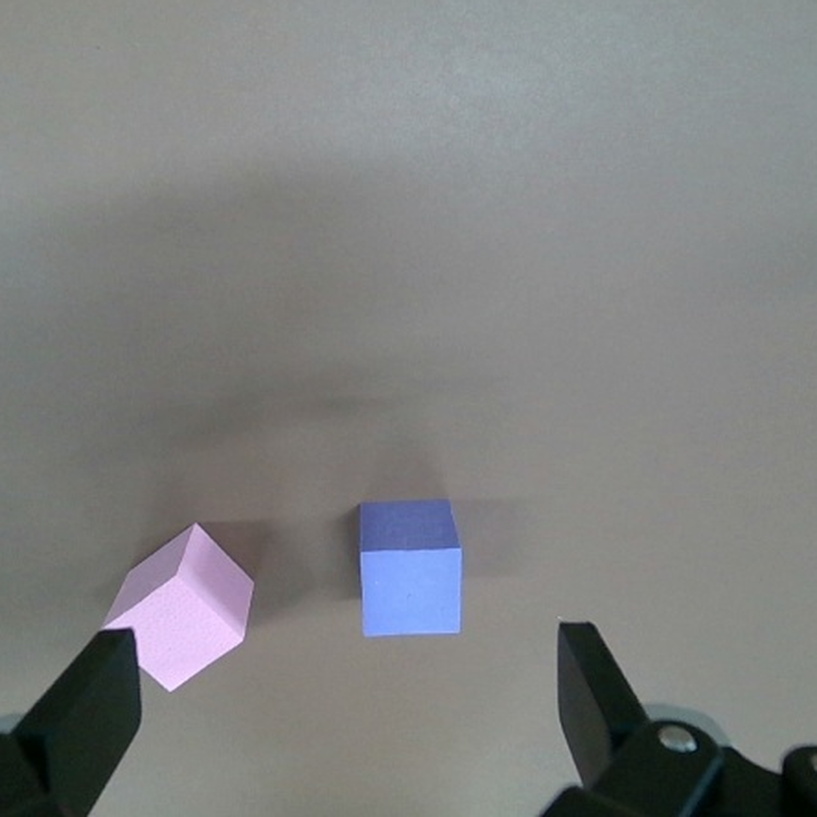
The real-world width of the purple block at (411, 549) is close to 0.059 m.
